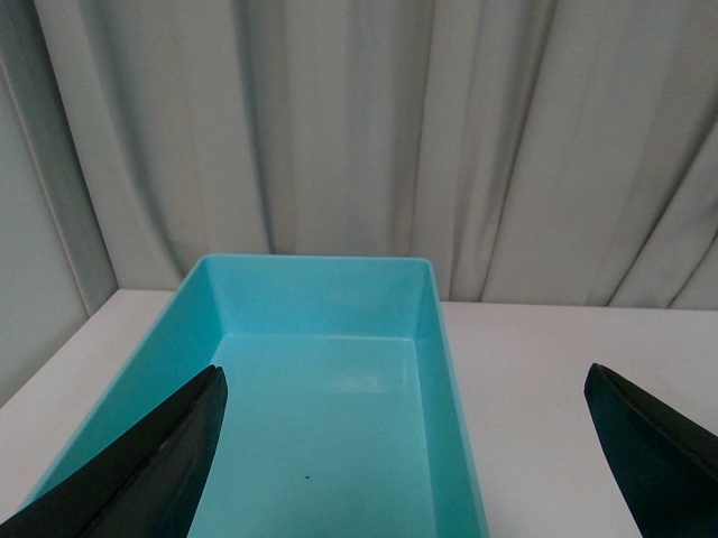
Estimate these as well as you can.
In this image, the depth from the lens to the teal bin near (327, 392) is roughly 17.3 inches.
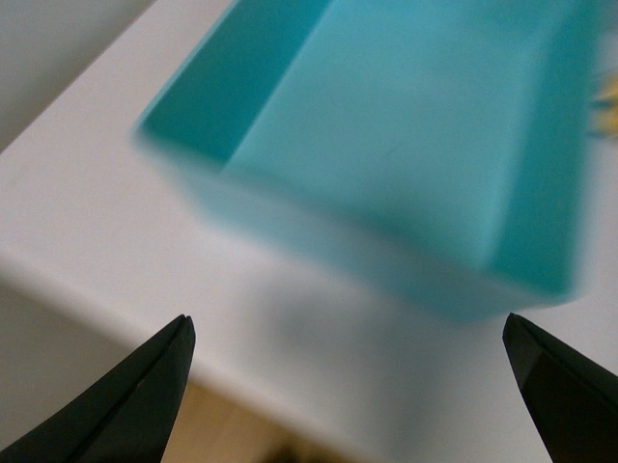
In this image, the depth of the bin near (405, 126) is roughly 13.1 inches.
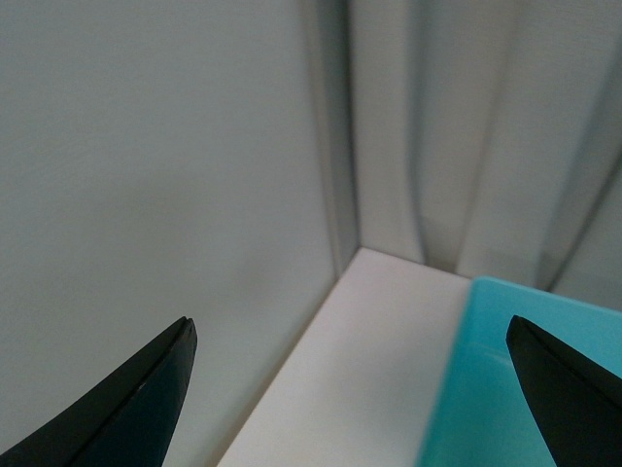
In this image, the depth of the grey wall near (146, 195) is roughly 8.8 inches.
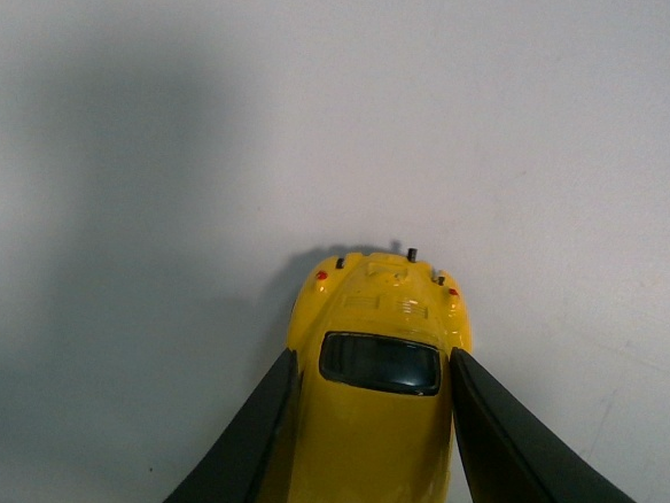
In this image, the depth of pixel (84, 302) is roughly 5.9 inches.
